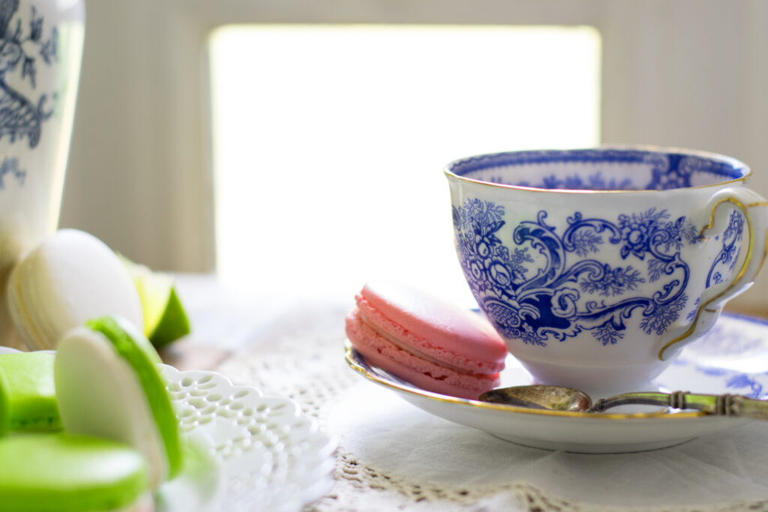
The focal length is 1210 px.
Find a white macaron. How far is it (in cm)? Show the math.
Location: (69, 288)
Edge pixels: (9, 305), (127, 270)
Span in the image = √((127 − 9)² + (305 − 270)²) = 123 px
Real span ≈ 4.0 cm
Depth = focal length × real span / span in the image = 1210 × 4.0 / 123 = 39.3 cm
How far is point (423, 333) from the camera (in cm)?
34.6
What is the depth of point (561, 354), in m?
0.35
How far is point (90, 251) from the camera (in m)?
0.41
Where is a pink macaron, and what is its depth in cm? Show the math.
Location: (426, 339)
Edge pixels: (354, 309), (499, 372)
Span in the image = √((499 − 354)² + (372 − 309)²) = 158 px
Real span ≈ 4.6 cm
Depth = focal length × real span / span in the image = 1210 × 4.6 / 158 = 35.2 cm
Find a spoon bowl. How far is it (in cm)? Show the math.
Location: (541, 397)
Edge pixels: (481, 394), (591, 401)
Span in the image = √((591 − 481)² + (401 − 394)²) = 110 px
Real span ≈ 3.2 cm
Depth = focal length × real span / span in the image = 1210 × 3.2 / 110 = 35.2 cm
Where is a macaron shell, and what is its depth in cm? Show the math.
Location: (146, 378)
Edge pixels: (115, 316), (180, 468)
Span in the image = √((180 − 115)² + (468 − 316)²) = 165 px
Real span ≈ 3.9 cm
Depth = focal length × real span / span in the image = 1210 × 3.9 / 165 = 28.6 cm
